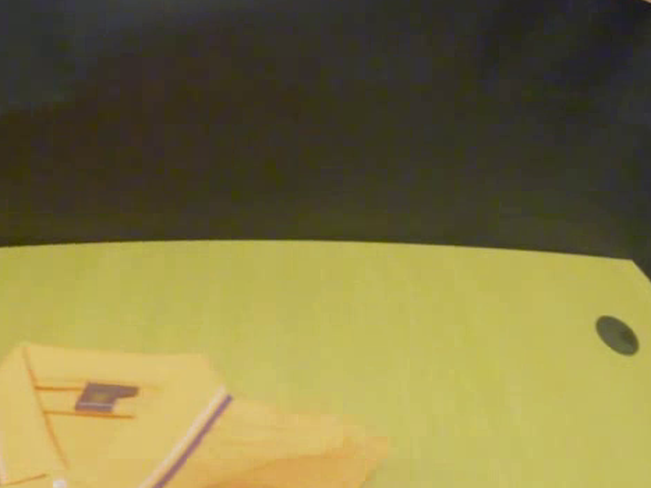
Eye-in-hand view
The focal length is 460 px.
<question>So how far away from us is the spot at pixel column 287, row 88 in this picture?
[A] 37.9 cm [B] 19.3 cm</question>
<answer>[A]</answer>
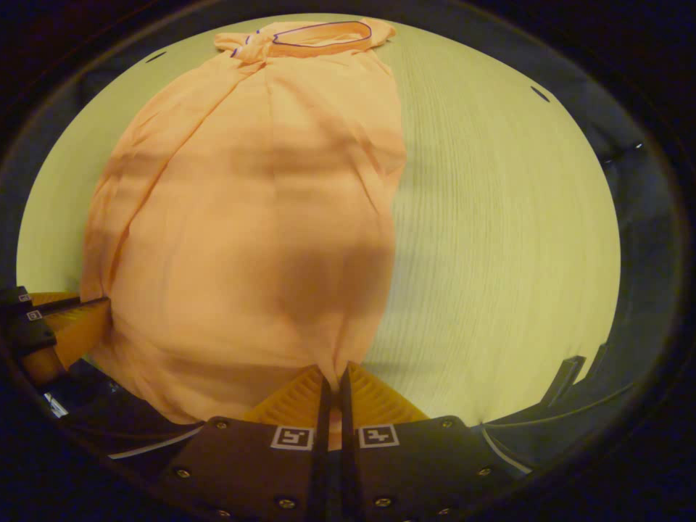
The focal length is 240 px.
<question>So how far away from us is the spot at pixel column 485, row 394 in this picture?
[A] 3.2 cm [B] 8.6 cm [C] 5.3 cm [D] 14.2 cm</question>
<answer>[D]</answer>
